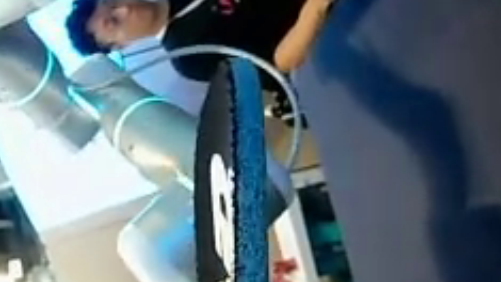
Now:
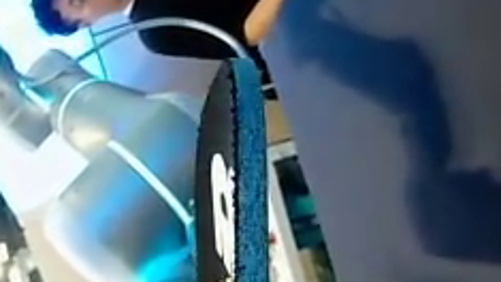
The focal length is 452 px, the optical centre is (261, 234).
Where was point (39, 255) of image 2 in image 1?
[59, 272]
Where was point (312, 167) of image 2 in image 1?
[339, 195]
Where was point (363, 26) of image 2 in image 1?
[397, 63]
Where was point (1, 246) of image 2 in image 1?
[15, 263]
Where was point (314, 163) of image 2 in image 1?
[342, 192]
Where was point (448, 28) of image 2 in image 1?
[481, 69]
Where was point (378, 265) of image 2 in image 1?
out of view
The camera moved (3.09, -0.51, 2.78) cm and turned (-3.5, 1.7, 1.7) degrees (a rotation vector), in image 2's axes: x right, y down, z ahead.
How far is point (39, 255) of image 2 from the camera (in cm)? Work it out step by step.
Match in image 1: (59, 272)
Lens distortion: too large to triangulate
Estimated depth ≈ 224.2 cm
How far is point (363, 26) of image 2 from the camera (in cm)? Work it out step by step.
Match in image 1: (397, 63)
Lens distortion: too large to triangulate
Estimated depth ≈ 52.3 cm
